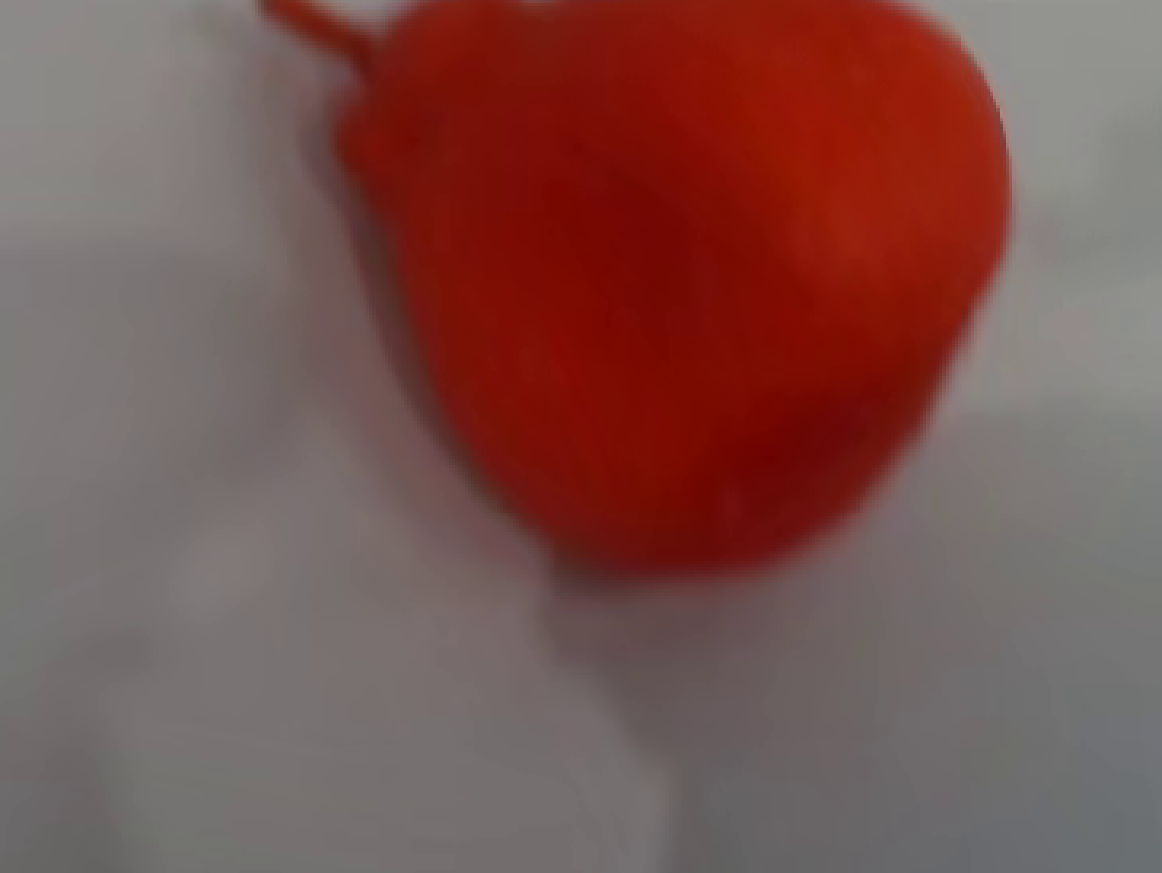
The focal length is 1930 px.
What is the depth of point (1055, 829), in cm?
27.1
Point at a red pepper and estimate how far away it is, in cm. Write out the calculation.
Location: (689, 202)
Edge pixels: (394, 279), (999, 255)
Span in the image = sqrt((999 - 394)^2 + (279 - 255)^2) = 605 px
Actual span ≈ 7.6 cm
Distance = focal length * actual span / span in the image = 1930 * 7.6 / 605 = 24.2 cm
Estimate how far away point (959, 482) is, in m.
0.290
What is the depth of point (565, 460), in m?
0.233
